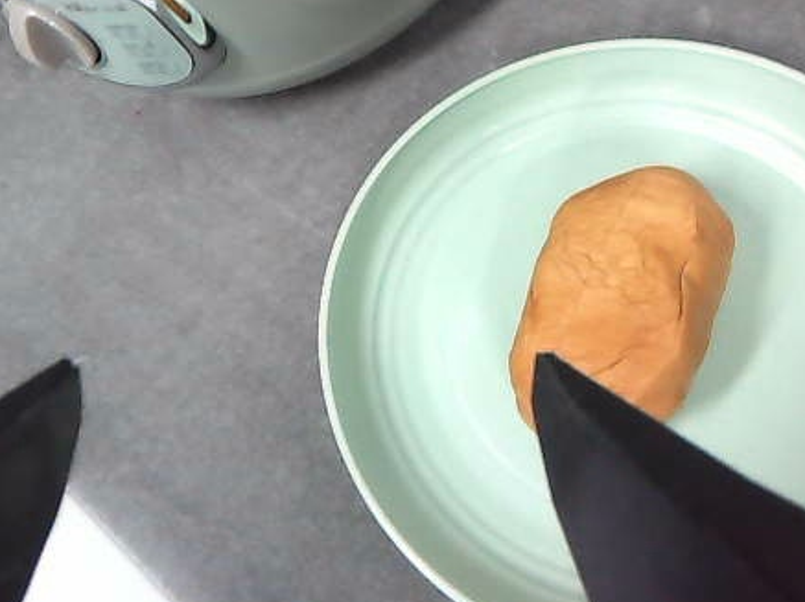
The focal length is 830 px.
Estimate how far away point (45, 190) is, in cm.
40.5
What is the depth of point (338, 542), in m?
0.295
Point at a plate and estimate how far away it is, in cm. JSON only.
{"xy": [419, 301], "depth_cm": 31.1}
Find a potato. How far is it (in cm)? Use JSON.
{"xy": [621, 280], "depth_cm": 23.4}
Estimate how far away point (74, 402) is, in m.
0.120
